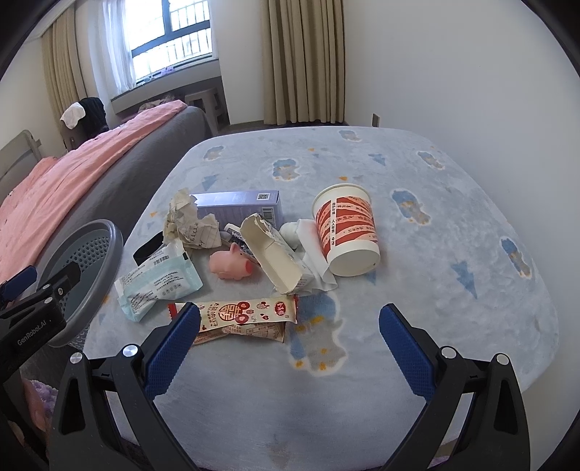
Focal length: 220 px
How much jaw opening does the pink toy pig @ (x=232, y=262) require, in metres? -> 0.042 m.
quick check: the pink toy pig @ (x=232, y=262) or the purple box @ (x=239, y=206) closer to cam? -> The pink toy pig.
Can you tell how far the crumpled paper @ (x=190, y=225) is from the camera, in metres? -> 0.231 m.
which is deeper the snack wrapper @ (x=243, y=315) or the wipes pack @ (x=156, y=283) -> The wipes pack.
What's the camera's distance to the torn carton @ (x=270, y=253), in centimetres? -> 20.3 cm.
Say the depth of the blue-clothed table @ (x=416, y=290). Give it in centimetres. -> 21.3 cm.
